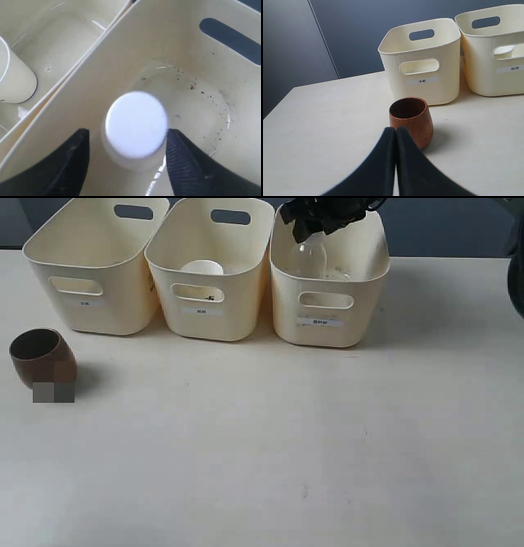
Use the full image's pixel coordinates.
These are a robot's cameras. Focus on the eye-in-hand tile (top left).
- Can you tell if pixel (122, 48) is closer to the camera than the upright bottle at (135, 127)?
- no
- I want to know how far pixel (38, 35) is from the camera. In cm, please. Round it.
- Estimated at 31 centimetres.
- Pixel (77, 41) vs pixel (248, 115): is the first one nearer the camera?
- no
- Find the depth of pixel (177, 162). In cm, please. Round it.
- Estimated at 10 centimetres.
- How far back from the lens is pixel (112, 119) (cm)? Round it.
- The camera is 12 centimetres from pixel (112, 119).
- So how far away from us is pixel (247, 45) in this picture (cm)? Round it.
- Its depth is about 19 centimetres.
